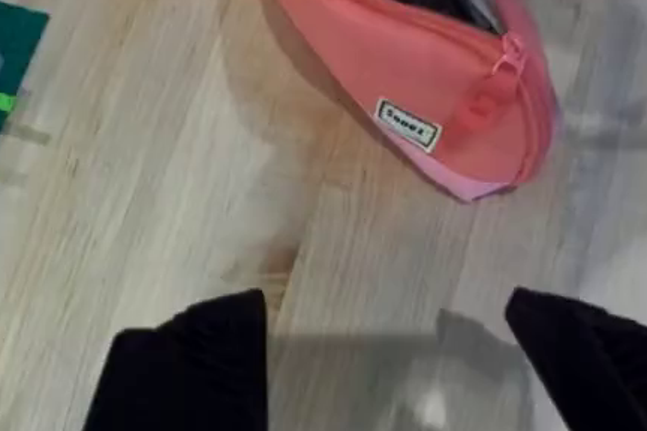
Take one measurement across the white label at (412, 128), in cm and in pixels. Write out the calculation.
Physical size ≈ 3.6 cm
Edges: (376, 110), (436, 140)
Apparent size = √((436 - 376)² + (140 - 110)²) = 67 px
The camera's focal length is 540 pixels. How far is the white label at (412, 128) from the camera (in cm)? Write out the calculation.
Distance from the camera = focal length × physical size / apparent size = 540 × 3.6 / 67 = 29.0 cm
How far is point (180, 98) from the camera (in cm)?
34.0
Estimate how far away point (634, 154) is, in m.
0.316
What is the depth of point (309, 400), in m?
0.298
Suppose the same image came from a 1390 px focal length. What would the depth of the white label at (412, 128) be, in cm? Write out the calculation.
Distance from the camera = focal length × physical size / apparent size = 1390 × 3.6 / 67 = 74.7 cm
